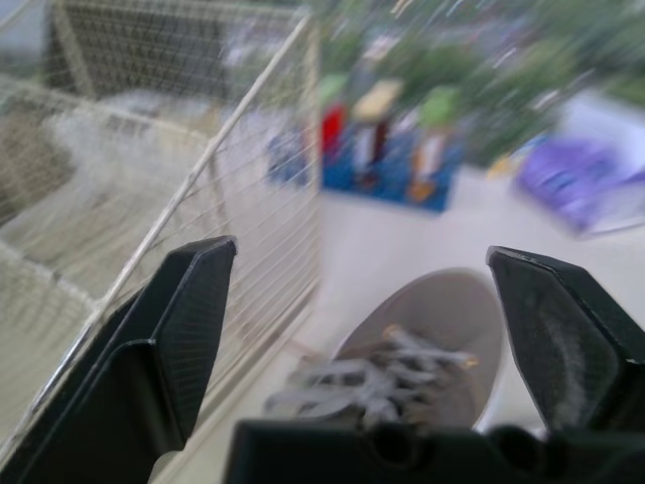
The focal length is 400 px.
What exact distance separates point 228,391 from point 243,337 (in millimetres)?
39

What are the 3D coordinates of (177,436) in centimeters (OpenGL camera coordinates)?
(-2.5, -3.4, -6.7)

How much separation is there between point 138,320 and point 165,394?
0.042 ft

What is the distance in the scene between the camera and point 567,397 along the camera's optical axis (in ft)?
0.226

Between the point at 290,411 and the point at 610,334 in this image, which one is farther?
the point at 290,411

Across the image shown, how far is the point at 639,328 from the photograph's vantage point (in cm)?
6.2

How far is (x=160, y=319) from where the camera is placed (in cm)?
6.2

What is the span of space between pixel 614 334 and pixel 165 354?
0.071 m

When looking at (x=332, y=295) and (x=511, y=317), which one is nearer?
(x=511, y=317)

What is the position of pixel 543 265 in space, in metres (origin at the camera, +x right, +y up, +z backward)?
(0.044, -0.005, -0.078)

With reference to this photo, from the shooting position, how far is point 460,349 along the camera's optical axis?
27.2 cm

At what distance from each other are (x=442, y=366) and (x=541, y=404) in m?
0.196

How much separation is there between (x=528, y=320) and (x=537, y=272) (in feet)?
0.035

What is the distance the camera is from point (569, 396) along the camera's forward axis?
0.068 metres

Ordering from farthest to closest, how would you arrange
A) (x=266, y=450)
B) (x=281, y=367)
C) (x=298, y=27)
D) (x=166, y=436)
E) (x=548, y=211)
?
1. (x=548, y=211)
2. (x=281, y=367)
3. (x=298, y=27)
4. (x=166, y=436)
5. (x=266, y=450)

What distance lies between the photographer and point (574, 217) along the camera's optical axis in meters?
0.398

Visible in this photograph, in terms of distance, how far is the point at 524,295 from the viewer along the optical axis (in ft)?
0.274

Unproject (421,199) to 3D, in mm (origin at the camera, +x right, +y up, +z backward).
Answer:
(110, 48, -438)

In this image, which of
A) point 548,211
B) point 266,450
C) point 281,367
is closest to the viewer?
point 266,450

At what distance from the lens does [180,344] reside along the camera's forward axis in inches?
2.64

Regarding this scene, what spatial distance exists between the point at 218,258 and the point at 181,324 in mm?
23

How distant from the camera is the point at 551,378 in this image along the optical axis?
7.3 centimetres
